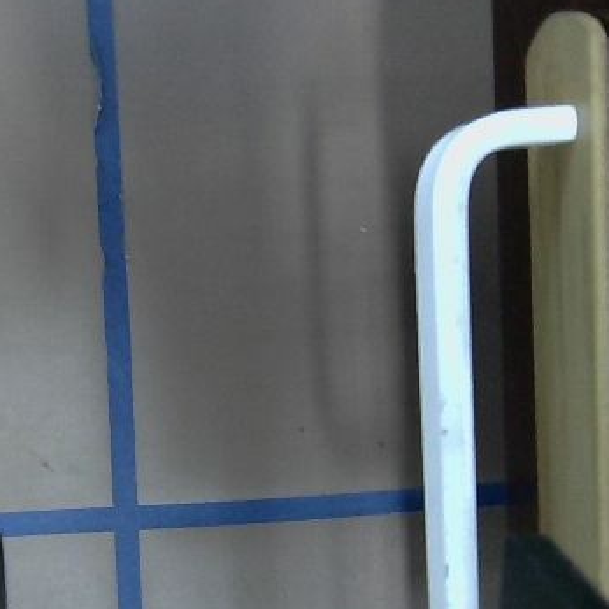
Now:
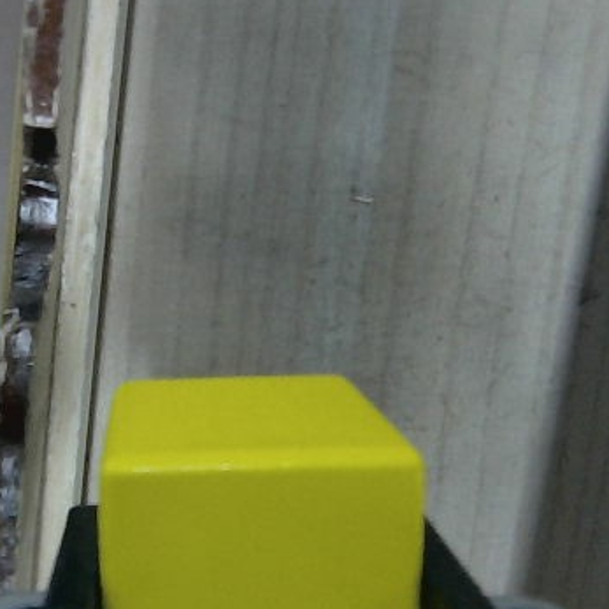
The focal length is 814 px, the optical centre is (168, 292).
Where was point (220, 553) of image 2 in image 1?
out of view
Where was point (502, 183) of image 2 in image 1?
out of view
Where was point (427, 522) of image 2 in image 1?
on the gripper
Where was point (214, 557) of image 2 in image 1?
out of view
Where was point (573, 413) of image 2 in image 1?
out of view
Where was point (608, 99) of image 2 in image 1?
out of view
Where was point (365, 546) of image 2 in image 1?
out of view
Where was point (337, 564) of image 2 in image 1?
out of view
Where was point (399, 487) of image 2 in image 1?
out of view
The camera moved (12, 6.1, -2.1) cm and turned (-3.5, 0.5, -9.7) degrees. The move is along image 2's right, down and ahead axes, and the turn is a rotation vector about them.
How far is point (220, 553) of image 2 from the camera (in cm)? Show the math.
In image 1: out of view, so can't triangulate
Estimated depth ≈ 12.0 cm
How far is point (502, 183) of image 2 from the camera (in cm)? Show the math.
In image 1: out of view, so can't triangulate
Estimated depth ≈ 23.9 cm
